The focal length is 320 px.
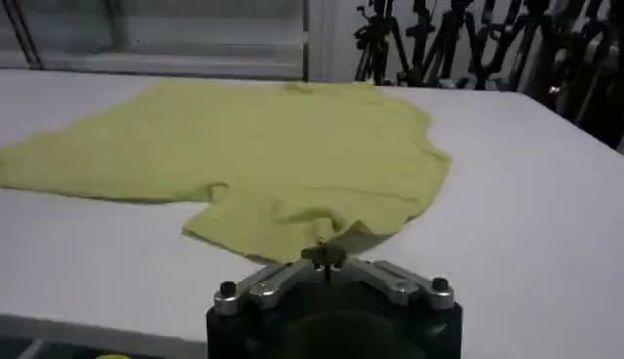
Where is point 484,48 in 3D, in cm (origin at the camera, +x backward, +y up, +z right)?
(-124.8, 53.5, 65.6)

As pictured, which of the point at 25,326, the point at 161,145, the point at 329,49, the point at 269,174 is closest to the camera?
the point at 25,326

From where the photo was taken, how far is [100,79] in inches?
27.86

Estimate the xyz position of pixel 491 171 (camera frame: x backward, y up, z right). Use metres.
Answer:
(-0.375, 0.017, 0.206)

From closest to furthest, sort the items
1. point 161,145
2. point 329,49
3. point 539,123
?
point 161,145 → point 539,123 → point 329,49

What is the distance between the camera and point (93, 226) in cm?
27.9

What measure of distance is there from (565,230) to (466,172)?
114 mm

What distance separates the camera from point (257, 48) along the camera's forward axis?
1.36 meters

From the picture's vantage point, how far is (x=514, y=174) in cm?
37.1

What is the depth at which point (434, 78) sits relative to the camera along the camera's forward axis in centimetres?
119.6

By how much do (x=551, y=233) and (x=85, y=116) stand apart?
0.64 m

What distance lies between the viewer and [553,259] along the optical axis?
0.831 feet

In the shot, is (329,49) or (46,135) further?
(329,49)

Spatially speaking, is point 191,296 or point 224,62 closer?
point 191,296

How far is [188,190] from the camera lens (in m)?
0.33

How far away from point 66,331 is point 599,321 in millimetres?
342

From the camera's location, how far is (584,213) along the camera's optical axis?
307mm

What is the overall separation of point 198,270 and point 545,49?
131.6 centimetres

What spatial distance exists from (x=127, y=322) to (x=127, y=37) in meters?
1.68

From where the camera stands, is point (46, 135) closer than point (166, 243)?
No

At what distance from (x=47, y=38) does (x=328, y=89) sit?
3.763 ft

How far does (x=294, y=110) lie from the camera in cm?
53.8

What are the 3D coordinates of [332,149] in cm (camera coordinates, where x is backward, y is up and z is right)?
(-41.3, 4.6, 2.2)
